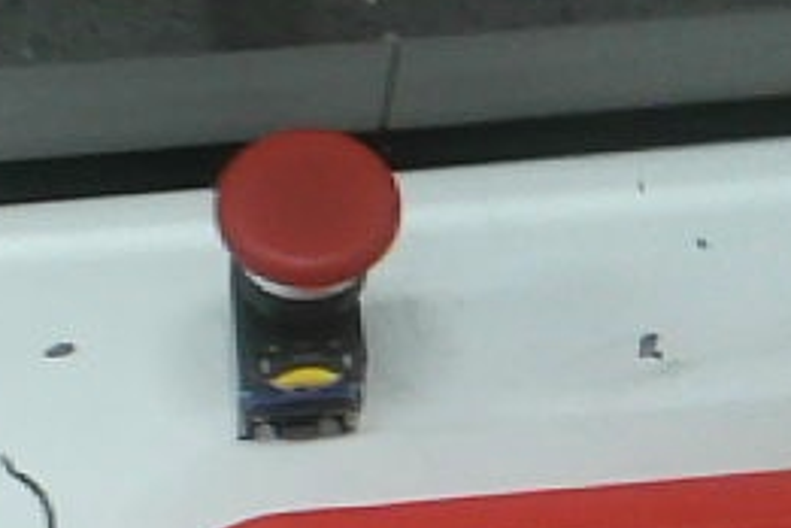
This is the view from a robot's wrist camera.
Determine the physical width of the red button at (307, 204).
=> about 37 mm
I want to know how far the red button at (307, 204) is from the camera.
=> about 301 mm
